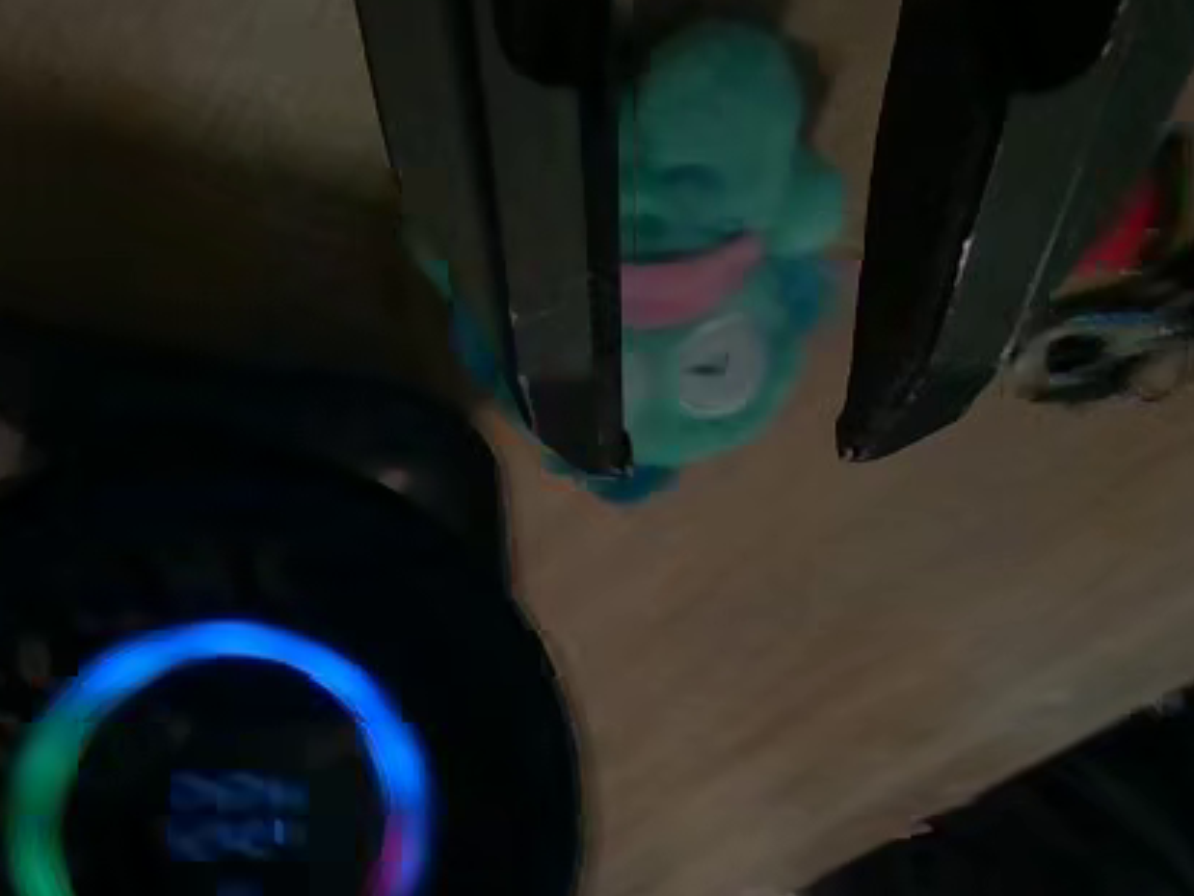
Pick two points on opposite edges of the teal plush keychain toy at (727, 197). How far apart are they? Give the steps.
Actual size ≈ 8.7 cm
Edge pixels: (702, 456), (744, 25)
Apparent size = √((744 − 702)² + (456 − 25)²) = 433 px
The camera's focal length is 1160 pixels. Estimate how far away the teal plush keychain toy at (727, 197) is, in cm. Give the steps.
Depth = focal length × actual size / apparent size = 1160 × 8.7 / 433 = 23.3 cm
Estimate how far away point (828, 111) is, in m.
0.237
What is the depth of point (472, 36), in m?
0.064
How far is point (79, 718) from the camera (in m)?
0.190
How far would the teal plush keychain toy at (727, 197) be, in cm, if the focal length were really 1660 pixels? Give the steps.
Depth = focal length × actual size / apparent size = 1660 × 8.7 / 433 = 33.4 cm
